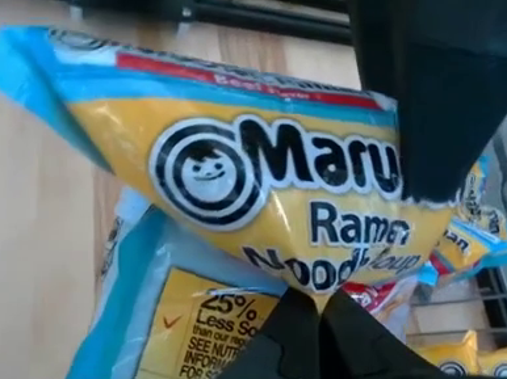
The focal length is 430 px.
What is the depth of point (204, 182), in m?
0.09
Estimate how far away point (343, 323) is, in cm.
7.9
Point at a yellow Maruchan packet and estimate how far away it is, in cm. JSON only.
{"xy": [256, 151], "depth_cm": 8.9}
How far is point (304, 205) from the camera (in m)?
0.09
